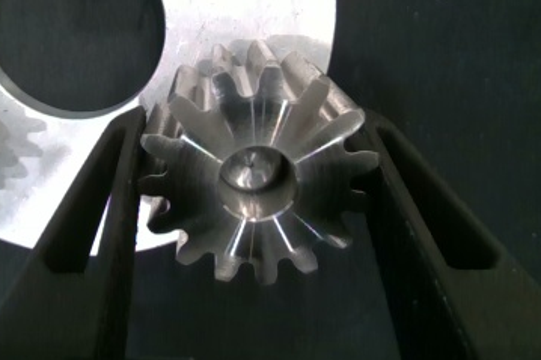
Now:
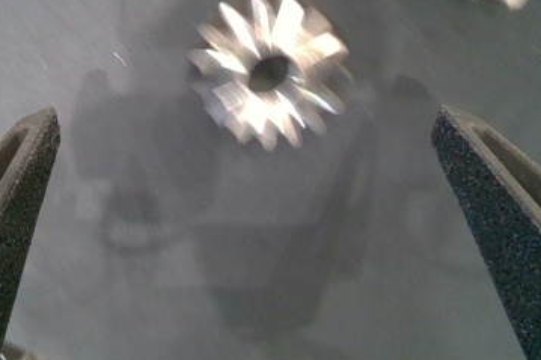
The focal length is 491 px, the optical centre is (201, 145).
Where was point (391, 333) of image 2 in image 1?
out of view
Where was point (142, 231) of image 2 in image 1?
out of view
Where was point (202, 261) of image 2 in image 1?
out of view
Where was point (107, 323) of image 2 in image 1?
out of view
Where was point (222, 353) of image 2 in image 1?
out of view
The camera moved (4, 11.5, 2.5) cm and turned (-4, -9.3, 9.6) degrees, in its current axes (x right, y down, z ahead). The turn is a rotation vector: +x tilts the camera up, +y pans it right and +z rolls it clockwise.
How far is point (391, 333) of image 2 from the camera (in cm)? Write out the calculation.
Match in image 1: out of view, so can't triangulate
Estimated depth ≈ 19.8 cm
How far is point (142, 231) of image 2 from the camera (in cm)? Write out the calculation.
Match in image 1: out of view, so can't triangulate
Estimated depth ≈ 19.0 cm
